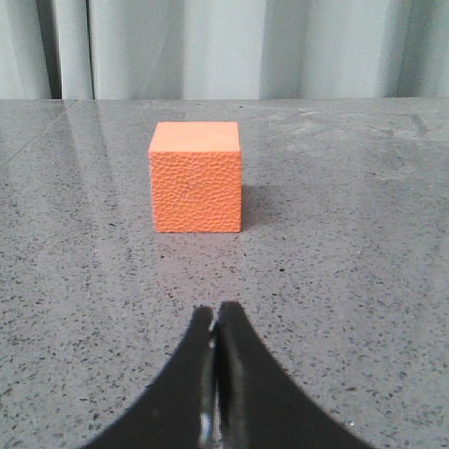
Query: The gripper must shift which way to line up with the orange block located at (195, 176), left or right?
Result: The orange block located at (195, 176)? left.
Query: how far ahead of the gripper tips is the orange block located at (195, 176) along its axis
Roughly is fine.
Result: Looks like 19 centimetres.
